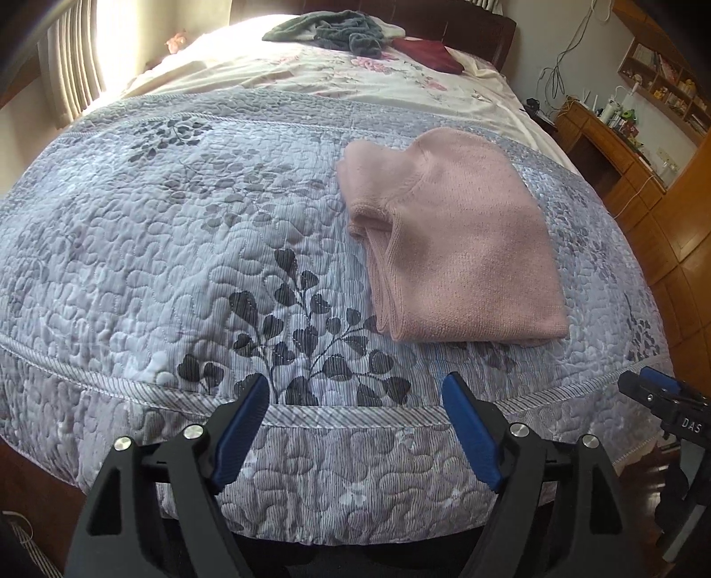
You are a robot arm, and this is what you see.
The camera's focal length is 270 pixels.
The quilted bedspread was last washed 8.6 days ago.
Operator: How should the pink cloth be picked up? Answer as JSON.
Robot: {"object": "pink cloth", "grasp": "pinch several layers together at the folded edge", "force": "gentle", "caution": "lift slowly so it stays folded and avoid gripping the bedspread underneath"}
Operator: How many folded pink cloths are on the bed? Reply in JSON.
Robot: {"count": 1}
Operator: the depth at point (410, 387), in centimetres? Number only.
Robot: 22.4
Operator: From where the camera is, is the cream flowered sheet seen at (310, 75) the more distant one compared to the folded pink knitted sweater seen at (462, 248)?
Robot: yes
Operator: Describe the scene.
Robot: A bedroom is seen from above the foot of a bed, with black and blue gripper fingers in the foreground. A folded pink cloth lies on a quilted bedspread with a dark leaf pattern, and more fabric is piled near the headboard. Wooden furniture holding small items stands on the right, and a curtain hangs on the left.
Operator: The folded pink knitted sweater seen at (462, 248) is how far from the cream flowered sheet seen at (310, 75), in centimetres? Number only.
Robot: 74.5
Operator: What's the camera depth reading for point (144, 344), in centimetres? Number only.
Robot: 17.9
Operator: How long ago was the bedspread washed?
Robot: 8.6 days ago
